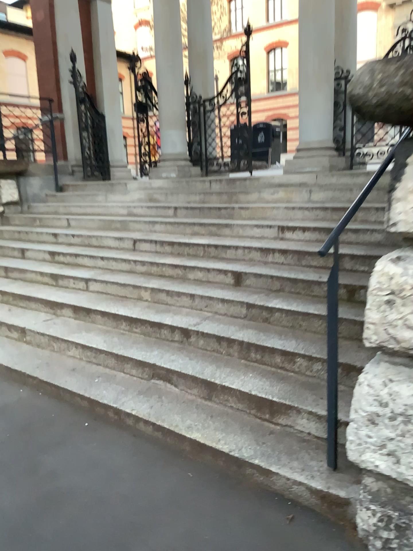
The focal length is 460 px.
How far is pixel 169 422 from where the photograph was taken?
2500 millimetres

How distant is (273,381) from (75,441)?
1.13 m

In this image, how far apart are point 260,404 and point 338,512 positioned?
721mm

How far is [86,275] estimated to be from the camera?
437cm

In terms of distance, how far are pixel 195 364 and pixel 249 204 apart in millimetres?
2294

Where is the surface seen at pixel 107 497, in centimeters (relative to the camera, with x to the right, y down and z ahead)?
(-44, 103, 208)

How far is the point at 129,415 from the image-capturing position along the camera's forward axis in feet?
8.62

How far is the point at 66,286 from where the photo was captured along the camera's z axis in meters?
4.34

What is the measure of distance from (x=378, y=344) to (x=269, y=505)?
0.94 meters

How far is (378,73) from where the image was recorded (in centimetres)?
143

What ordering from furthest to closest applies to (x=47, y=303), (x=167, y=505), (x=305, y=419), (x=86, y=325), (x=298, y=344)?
(x=47, y=303)
(x=86, y=325)
(x=298, y=344)
(x=305, y=419)
(x=167, y=505)

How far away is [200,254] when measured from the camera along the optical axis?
4.09 m

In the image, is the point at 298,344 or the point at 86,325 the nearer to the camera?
the point at 298,344

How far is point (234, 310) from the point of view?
3.31 metres

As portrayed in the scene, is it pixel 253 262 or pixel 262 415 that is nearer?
pixel 262 415

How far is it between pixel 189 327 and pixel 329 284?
3.84ft

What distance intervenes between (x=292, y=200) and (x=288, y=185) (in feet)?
1.49

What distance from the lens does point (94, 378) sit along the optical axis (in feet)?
10.0

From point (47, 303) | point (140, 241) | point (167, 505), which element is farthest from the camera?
point (140, 241)

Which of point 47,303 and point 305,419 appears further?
point 47,303

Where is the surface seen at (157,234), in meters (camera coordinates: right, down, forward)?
(-0.49, -0.35, 4.66)

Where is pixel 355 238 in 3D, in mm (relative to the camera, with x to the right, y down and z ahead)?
(1181, -241, 3635)

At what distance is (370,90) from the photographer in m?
1.43
